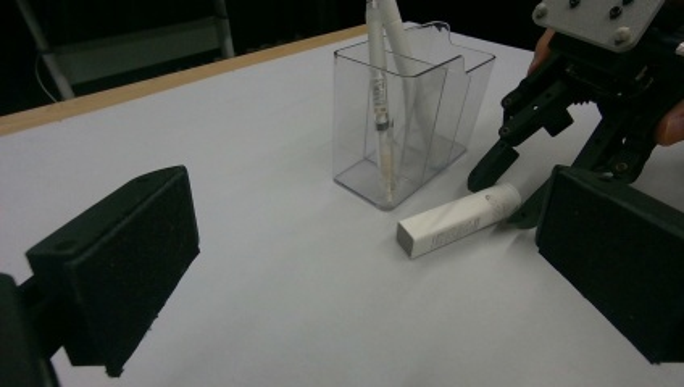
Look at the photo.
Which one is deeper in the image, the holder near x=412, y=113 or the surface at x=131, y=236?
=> holder near x=412, y=113
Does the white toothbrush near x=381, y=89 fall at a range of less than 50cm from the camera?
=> yep
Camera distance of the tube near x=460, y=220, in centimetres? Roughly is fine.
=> 23
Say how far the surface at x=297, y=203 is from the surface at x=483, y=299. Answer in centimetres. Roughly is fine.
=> 14
